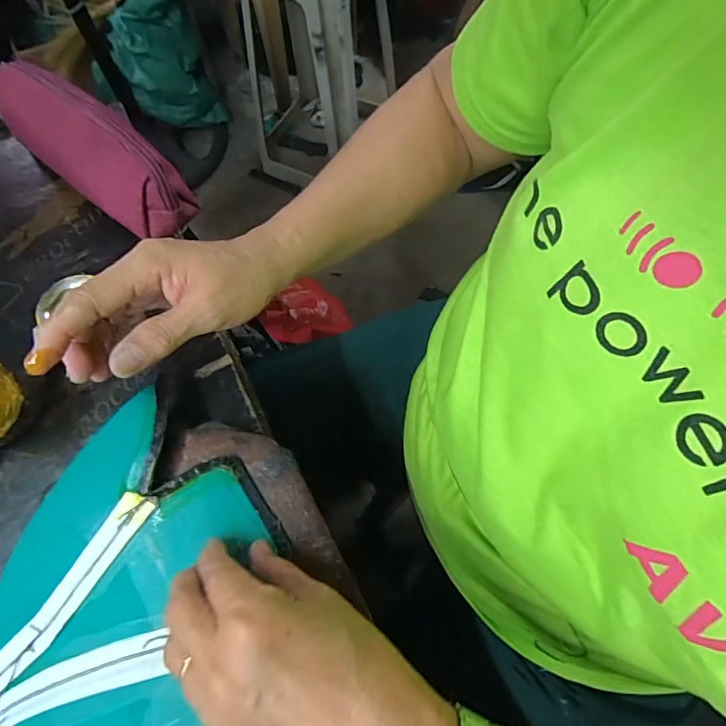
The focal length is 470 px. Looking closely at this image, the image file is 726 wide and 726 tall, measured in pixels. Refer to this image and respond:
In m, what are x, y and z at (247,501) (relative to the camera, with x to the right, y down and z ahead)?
(-0.073, 0.087, 0.295)

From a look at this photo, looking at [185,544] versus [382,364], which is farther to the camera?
[382,364]

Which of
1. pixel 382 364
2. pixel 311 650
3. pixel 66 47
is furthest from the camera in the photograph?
pixel 66 47

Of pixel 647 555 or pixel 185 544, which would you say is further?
pixel 185 544

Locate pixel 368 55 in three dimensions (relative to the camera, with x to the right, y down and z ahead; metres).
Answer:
(0.017, -1.037, 1.579)

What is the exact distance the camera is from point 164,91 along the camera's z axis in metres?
1.321

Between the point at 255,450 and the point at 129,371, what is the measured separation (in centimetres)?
10.0

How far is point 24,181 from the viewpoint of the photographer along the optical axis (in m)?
0.444

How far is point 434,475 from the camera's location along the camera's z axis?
0.364 m

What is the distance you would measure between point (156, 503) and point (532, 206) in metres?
0.273

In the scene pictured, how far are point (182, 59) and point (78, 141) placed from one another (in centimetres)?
115.2

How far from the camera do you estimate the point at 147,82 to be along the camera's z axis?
1285 millimetres

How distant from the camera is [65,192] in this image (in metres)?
0.436

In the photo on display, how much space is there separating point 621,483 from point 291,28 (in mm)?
1420

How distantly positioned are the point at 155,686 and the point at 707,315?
1.034 ft

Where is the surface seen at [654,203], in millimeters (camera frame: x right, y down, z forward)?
(106, -58, 173)

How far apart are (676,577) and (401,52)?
1.792m

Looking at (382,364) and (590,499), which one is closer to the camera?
(590,499)

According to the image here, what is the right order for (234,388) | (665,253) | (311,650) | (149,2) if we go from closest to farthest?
(665,253) → (311,650) → (234,388) → (149,2)

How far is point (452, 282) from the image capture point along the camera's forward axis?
122.9 centimetres

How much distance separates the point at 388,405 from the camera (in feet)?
1.693

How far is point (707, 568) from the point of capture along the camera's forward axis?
0.592 feet

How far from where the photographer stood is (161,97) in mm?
1335
